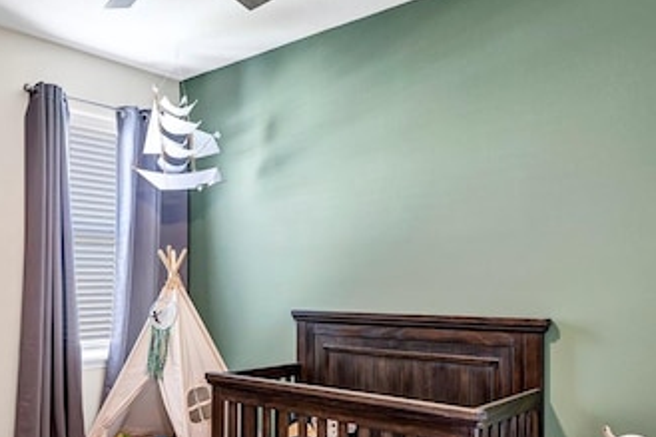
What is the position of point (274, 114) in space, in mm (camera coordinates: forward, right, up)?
(3783, -332, 596)

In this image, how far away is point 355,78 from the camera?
11.4 ft

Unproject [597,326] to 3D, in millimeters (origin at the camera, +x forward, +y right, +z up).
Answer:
(2724, 1043, -441)

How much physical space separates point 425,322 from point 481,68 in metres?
1.17

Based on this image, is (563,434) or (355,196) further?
(355,196)

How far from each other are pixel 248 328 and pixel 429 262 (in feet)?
4.05

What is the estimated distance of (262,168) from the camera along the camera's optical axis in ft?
12.5

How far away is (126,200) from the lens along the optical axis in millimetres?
3702

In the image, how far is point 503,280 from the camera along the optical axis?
295 cm

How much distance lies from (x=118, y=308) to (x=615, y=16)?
280cm

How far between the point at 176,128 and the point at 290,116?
0.69m

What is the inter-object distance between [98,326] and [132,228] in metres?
0.63

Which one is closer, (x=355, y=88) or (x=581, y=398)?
(x=581, y=398)

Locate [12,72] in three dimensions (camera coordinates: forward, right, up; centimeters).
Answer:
(323, -168, 78)

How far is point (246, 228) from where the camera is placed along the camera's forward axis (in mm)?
3863

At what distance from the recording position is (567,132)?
9.42 feet

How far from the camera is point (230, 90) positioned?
4.00m

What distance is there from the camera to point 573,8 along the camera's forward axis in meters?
2.91

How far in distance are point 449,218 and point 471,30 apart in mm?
849

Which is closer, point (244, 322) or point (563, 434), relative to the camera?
point (563, 434)

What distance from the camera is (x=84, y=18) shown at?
3.19 metres
